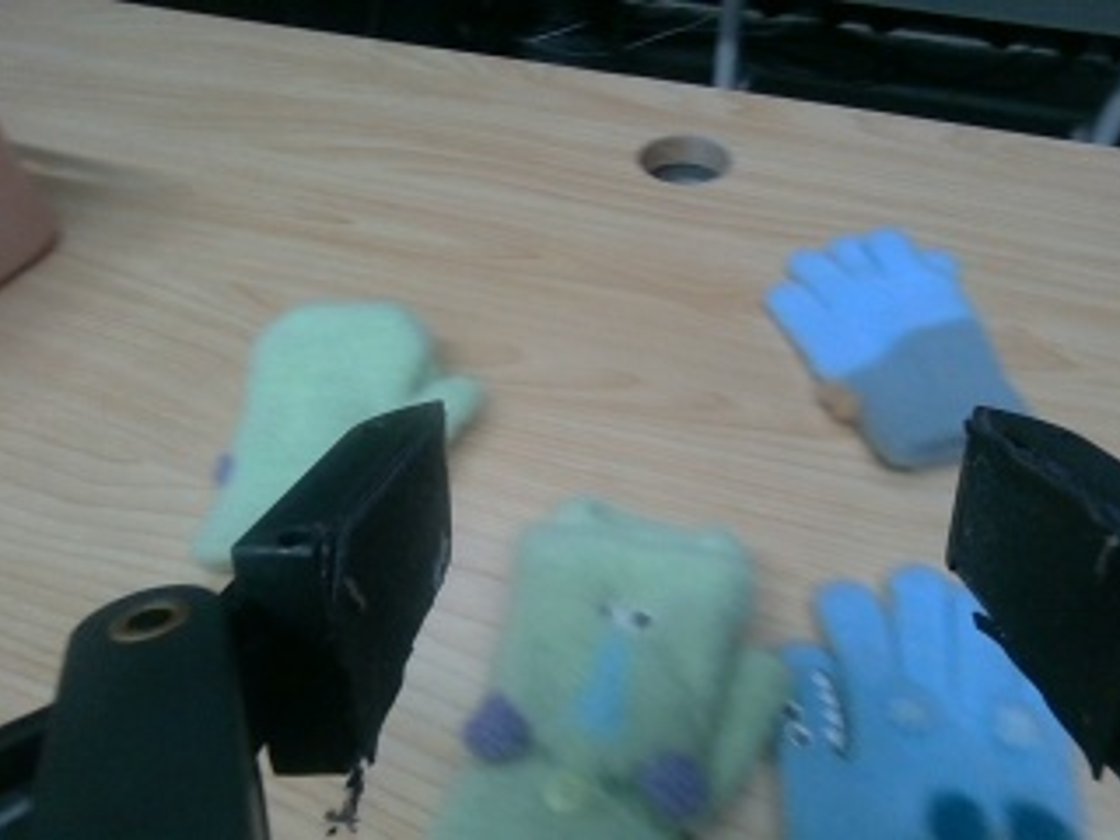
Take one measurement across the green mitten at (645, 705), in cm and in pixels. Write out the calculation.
True size ≈ 7.3 cm
Opposite edges: (498, 660), (765, 742)
Size in pixels = √((765 - 498)² + (742 - 660)²) = 279 px
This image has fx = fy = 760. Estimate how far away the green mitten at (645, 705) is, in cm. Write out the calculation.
Depth = focal length · true size / size in pixels = 760 · 7.3 / 279 = 19.9 cm
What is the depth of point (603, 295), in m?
0.331
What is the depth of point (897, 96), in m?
1.645
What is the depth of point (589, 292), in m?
0.332
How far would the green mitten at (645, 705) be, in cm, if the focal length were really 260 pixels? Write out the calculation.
Depth = focal length · true size / size in pixels = 260 · 7.3 / 279 = 6.8 cm
